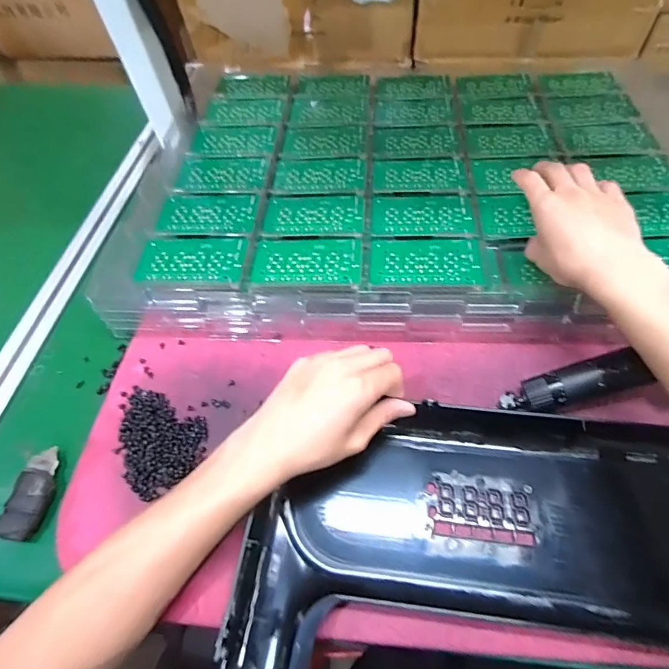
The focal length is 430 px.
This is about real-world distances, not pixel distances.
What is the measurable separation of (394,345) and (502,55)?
0.912 meters

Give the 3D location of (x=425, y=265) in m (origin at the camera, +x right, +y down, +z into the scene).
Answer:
(0.092, -0.069, 0.417)

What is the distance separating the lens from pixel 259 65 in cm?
105.2

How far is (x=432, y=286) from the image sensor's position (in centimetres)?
40.4

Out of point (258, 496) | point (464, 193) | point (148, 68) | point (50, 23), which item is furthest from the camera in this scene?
point (50, 23)

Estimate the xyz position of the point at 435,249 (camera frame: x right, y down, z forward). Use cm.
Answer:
(10.4, -8.6, 42.6)

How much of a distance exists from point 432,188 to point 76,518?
464 mm

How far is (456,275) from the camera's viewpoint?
406 mm

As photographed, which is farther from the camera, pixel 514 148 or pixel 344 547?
pixel 514 148

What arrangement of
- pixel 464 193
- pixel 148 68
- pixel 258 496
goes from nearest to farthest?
pixel 258 496, pixel 464 193, pixel 148 68

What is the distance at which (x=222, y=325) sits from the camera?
447 mm

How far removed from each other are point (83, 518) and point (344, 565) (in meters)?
0.216

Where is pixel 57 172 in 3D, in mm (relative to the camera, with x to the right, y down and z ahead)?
(-715, -426, 1166)

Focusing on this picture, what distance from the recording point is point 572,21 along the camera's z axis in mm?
905

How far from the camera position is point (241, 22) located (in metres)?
1.057

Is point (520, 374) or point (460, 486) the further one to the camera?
point (520, 374)

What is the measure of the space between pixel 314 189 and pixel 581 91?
41.1 cm

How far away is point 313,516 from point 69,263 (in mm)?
433

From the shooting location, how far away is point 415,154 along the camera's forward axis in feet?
1.717

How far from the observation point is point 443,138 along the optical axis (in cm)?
53.2

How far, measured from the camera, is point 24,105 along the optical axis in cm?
104.0

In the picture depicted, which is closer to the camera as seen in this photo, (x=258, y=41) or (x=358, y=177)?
(x=358, y=177)

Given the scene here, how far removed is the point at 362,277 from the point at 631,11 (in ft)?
3.268
